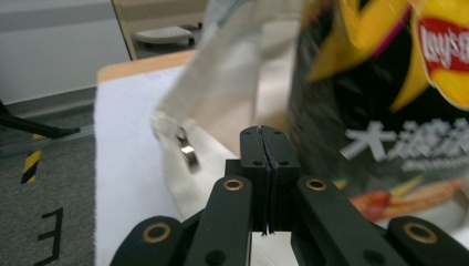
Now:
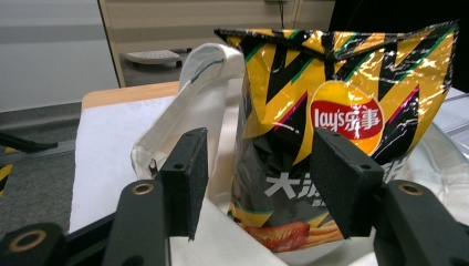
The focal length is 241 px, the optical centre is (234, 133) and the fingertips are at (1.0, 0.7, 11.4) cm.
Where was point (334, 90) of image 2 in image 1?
[445, 2]
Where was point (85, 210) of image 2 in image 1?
[111, 187]
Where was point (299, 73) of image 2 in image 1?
out of view
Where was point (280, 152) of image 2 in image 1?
[371, 93]
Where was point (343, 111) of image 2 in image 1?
[455, 32]
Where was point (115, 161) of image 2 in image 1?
[138, 134]
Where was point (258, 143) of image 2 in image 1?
[341, 82]
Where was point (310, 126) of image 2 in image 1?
[417, 52]
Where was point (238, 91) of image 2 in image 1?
[278, 37]
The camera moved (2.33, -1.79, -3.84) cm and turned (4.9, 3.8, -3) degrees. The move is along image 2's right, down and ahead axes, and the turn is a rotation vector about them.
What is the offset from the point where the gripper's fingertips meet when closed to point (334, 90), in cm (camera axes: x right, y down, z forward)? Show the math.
In image 1: (445, 2)
Lens distortion: small
Without the rotation = (445, 2) rotated by (-4.9, -3.8, 3) degrees = (416, 43)
Shift in x = 416 - 334 = 82 px
Pixels from centre = 416 - 234 = 182 px
Depth = (focal length * move right - pixels from centre * move ahead) / shift = (241 * 2.33 - 182 * (-3.84)) / 82 = (561.53 - (-698.88)) / 82 = 1260.41 / 82 = 15.4 cm
Right of the camera = (x - centre x) * depth / focal length = (334 - 234) * 15.4 / 241 = 6.4 cm
Down from the camera = (y - centre y) * depth / focal length = (90 - 133) * 15.4 / 241 = -2.7 cm
Offset = (right, down, depth) - fingertips = (6.4, -2.7, 15.4) - (1.0, 0.7, 11.4) = (5.4, -3.4, 4.0) cm
Would the fingertips close on that exact spot? no
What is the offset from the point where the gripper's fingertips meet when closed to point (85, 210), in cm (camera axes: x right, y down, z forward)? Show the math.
In image 1: (111, 187)
Lens distortion: small
Without the rotation = (111, 187) rotated by (-4.9, -3.8, 3) degrees = (84, 204)
Shift in y = 204 - 210 = -6 px, too small to triangulate
Depth by eye: about 25.7 cm
Right of the camera: about -16.1 cm
Down from the camera: about 8.3 cm
Offset = (right, down, depth) - fingertips = (-16.1, 8.3, 25.7) - (1.0, 0.7, 11.4) = (-17.1, 7.6, 14.3) cm
Would the fingertips close on that exact spot? no
